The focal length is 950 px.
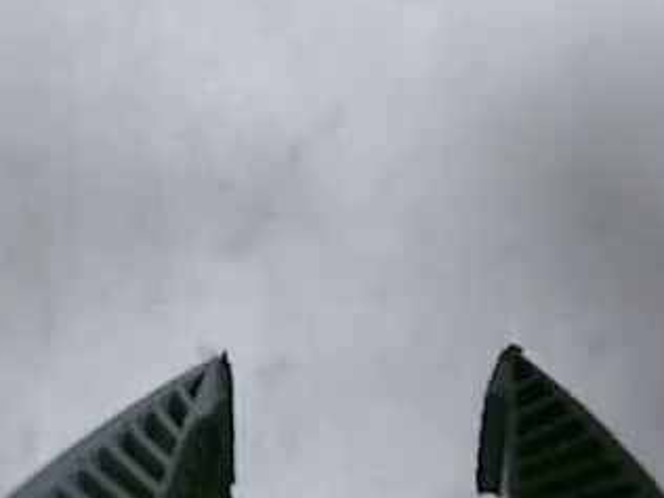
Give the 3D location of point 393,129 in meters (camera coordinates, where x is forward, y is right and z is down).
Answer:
(0.177, 0.011, -0.022)

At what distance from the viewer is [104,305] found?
17.3 centimetres

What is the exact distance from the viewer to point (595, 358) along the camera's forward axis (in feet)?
0.59

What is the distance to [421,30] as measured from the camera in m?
0.18

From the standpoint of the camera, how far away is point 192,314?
0.17 m

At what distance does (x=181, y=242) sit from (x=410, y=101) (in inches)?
1.95

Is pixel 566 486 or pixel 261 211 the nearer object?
pixel 566 486

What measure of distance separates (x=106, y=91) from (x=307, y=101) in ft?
0.12

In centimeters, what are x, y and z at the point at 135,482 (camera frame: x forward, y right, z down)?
(10.3, -2.1, 2.5)

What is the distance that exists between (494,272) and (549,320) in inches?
0.52

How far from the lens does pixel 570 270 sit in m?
0.18

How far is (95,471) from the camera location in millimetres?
103

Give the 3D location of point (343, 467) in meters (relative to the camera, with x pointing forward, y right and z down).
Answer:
(0.177, 0.002, 0.040)

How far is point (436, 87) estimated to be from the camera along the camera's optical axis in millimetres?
177

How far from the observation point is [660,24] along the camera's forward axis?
0.18m

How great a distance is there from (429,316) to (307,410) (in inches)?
1.11

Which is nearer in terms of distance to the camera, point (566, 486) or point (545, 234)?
point (566, 486)

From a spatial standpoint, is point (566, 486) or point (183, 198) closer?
point (566, 486)

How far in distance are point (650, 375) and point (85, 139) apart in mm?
112

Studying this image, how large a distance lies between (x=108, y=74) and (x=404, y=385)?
7.9 cm

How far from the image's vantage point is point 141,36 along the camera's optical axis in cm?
17.3
